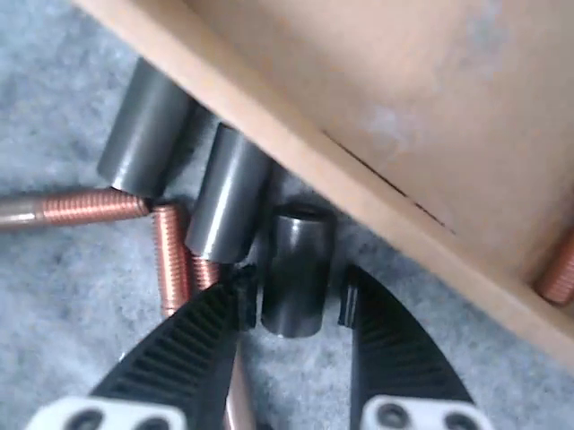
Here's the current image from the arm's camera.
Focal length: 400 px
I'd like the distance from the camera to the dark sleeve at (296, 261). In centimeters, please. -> Close to 10.9 centimetres.
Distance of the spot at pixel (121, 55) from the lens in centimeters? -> It's roughly 11.3 centimetres from the lens.
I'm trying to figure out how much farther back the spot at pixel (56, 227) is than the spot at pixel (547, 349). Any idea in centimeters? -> 4.1 centimetres behind.
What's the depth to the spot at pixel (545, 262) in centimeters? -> It's 12.0 centimetres away.
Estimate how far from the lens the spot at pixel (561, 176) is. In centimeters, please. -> Approximately 11.4 centimetres.
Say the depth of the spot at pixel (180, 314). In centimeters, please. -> Looks like 10.3 centimetres.
